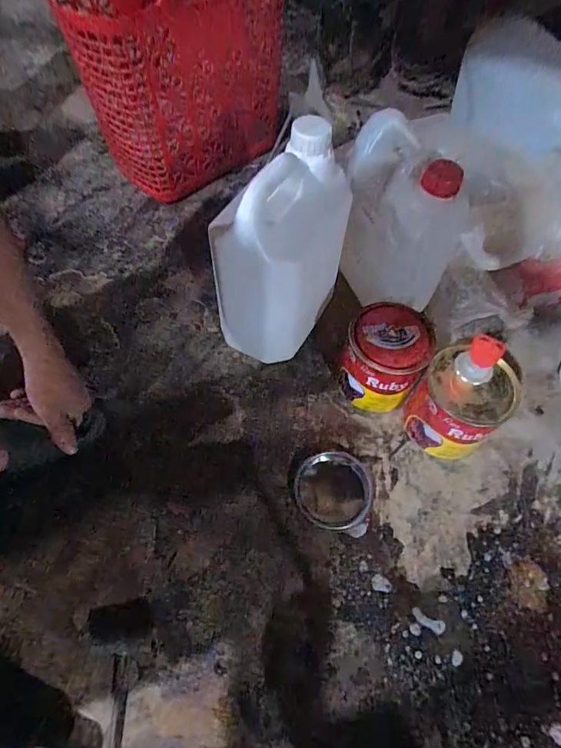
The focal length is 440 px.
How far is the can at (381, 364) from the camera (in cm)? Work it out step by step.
Endpoints: (386, 302), (386, 412)
Physical size ≈ 15.5 cm
Size in the image = 412 - 302 = 110 px
Depth = focal length × physical size / size in the image = 440 × 15.5 / 110 = 62.0 cm
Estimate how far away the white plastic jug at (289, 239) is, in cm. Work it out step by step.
Endpoints: (308, 114), (258, 361)
Physical size ≈ 34.2 cm
Size in the image = √((308 - 258)² + (361 - 114)²) = 252 px
Depth = focal length × physical size / size in the image = 440 × 34.2 / 252 = 59.7 cm
